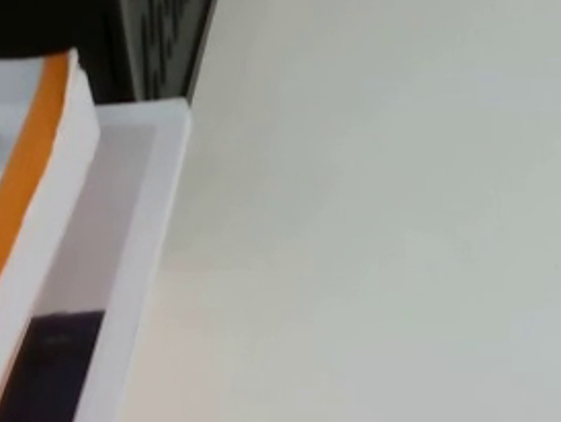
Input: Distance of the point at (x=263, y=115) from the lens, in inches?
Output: Roughly 16.8 inches
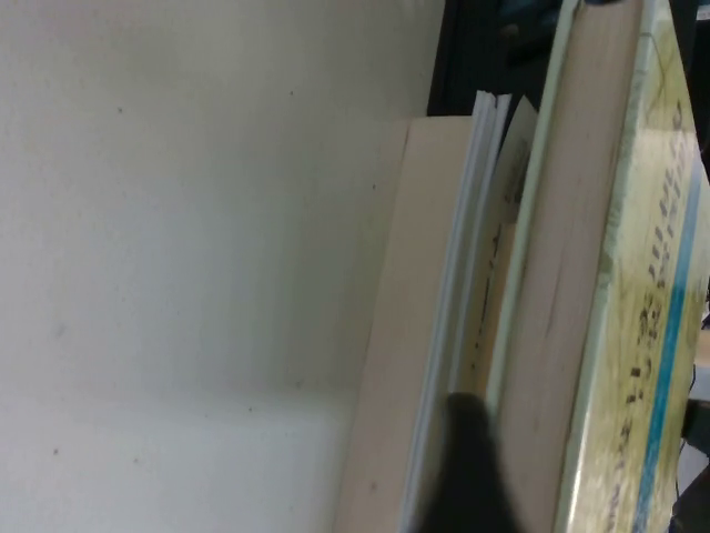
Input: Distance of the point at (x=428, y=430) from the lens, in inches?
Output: Roughly 9.7 inches
